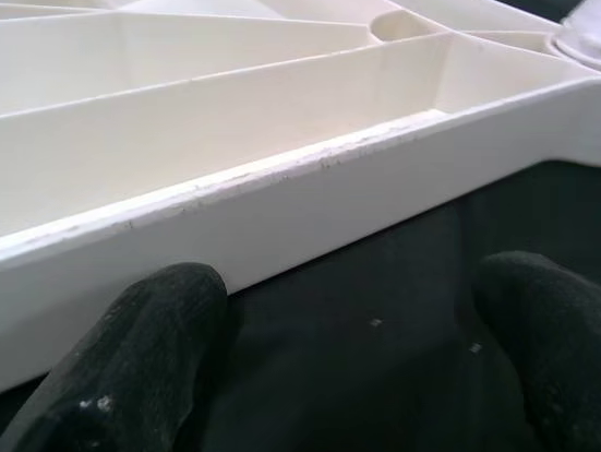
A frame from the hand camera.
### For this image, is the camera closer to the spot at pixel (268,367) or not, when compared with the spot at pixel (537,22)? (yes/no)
yes

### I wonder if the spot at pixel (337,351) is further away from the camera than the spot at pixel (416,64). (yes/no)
no

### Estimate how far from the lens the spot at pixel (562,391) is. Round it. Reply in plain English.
Its depth is about 6 centimeters.

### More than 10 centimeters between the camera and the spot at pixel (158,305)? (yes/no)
no

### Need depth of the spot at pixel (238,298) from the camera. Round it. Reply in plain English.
Close to 11 centimeters.

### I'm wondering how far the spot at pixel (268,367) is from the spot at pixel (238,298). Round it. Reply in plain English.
Just about 2 centimeters.

